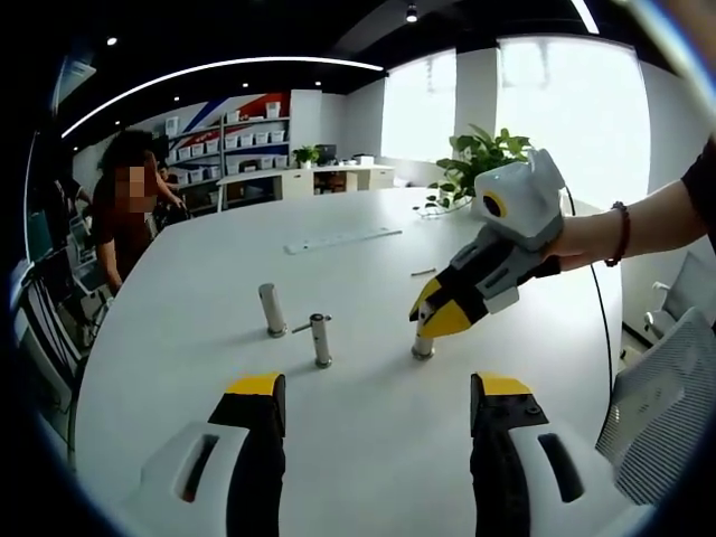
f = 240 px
From the lens, pixel (337, 442) is about 0.5 feet away.
Between pixel (495, 360) and pixel (265, 154), the one that lies farther from the camera is pixel (265, 154).
Pixel (180, 226) lies at a distance from pixel (238, 160) of about 15.4 feet.
By my estimate, pixel (180, 226) is 2.2 feet from the camera.
The range from the camera to pixel (239, 186) is 13.4 feet.
